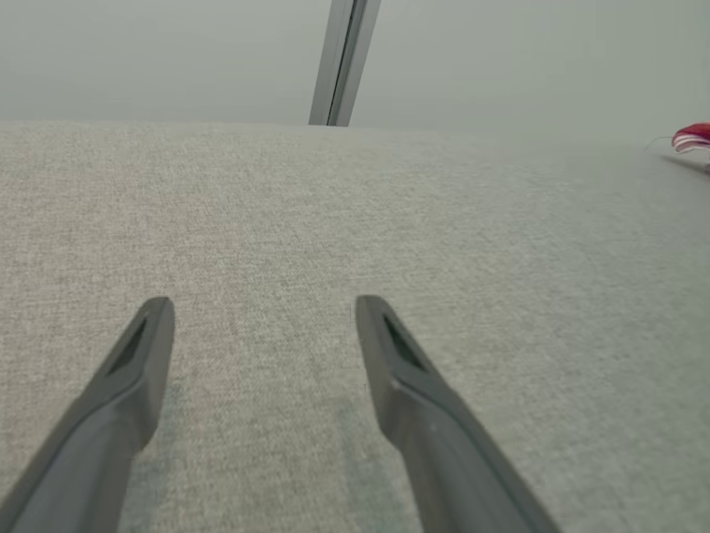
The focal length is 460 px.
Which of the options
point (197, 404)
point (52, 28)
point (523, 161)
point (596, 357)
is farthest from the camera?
point (52, 28)

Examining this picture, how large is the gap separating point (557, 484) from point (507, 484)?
0.227 feet

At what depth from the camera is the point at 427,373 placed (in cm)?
8.5

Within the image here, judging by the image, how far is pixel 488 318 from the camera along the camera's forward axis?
0.556 ft

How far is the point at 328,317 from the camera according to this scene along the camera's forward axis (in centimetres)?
15.0

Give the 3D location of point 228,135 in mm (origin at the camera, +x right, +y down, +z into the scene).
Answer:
(-75, -78, 267)

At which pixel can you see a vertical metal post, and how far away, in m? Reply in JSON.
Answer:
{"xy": [351, 23], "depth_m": 0.601}

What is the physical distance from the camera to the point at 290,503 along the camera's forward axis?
99 mm

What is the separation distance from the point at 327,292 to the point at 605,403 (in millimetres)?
91

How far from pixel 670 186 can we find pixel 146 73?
52.7cm

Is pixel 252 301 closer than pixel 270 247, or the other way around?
pixel 252 301

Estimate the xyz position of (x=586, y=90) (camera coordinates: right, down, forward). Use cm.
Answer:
(37.2, -28.7, 81.0)

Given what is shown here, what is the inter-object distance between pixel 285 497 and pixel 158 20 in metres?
0.555

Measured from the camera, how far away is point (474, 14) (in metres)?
0.657

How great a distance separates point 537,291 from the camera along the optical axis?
0.191 metres

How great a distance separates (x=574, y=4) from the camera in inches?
27.80

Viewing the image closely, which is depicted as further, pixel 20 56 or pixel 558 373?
pixel 20 56

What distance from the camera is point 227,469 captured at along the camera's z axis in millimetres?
101
